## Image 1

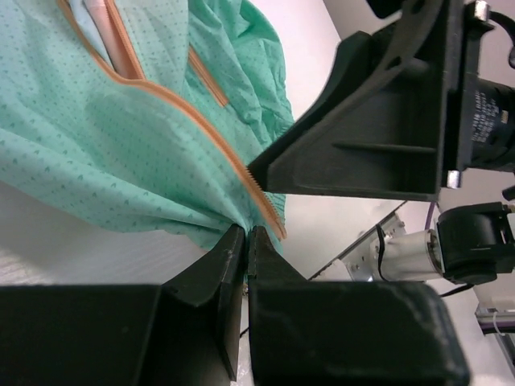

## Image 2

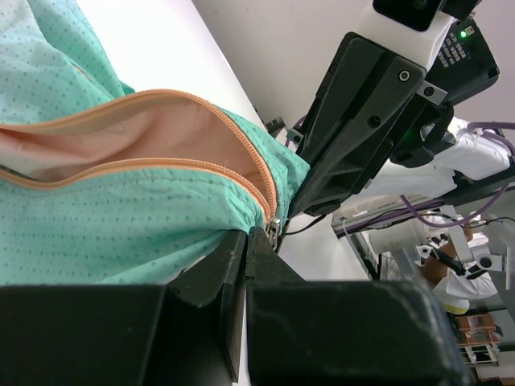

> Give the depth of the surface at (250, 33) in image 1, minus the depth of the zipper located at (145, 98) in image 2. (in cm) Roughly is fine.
21 cm
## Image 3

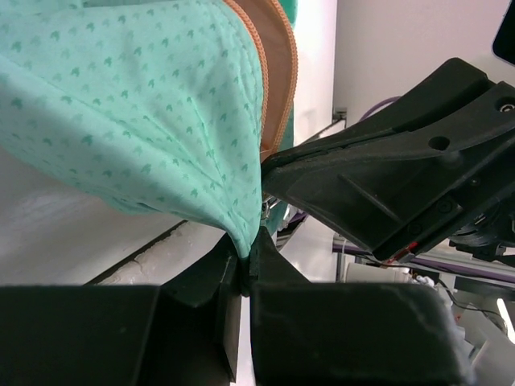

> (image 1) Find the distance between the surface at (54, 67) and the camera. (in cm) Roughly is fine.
22 cm
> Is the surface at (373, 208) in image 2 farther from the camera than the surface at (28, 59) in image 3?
yes
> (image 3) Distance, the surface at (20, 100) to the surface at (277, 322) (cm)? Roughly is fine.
9 cm
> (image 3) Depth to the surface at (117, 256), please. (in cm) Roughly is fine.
18 cm
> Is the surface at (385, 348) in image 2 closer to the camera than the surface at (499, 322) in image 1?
yes
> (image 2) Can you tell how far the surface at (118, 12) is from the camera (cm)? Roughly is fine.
39 cm
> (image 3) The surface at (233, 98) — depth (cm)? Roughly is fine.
12 cm
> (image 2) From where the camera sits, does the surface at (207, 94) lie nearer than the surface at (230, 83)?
yes
